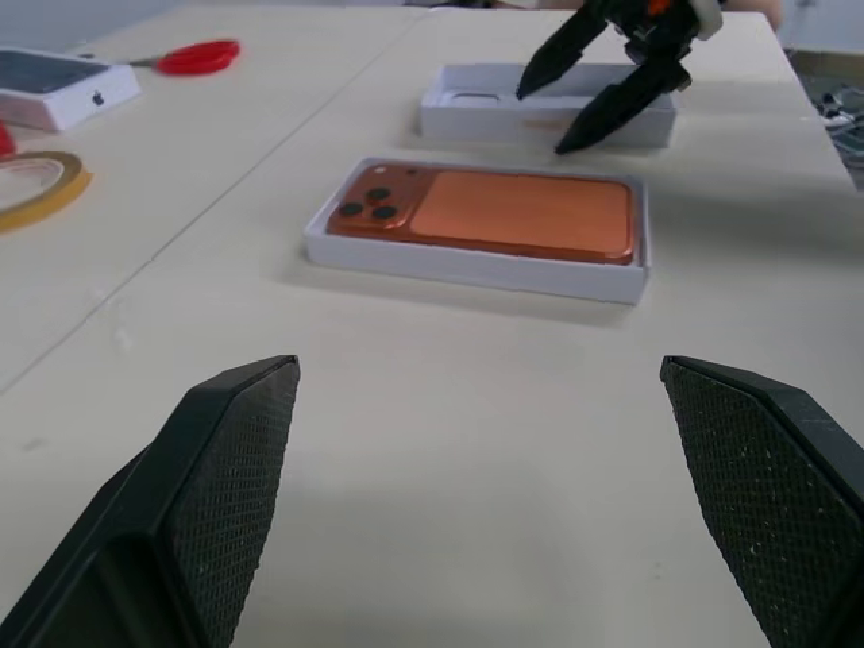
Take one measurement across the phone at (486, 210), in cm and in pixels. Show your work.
Physical size ≈ 15.8 cm
Endpoints: (341, 199), (636, 223)
Size in pixels = √((636 − 341)² + (223 − 199)²) = 296 px
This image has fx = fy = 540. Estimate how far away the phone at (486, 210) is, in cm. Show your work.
Depth = focal length × physical size / size in pixels = 540 × 15.8 / 296 = 28.8 cm
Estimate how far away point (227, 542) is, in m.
0.069
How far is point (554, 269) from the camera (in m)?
0.255
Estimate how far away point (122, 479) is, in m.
0.061
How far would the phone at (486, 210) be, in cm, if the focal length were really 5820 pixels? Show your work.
Depth = focal length × physical size / size in pixels = 5820 × 15.8 / 296 = 310.7 cm
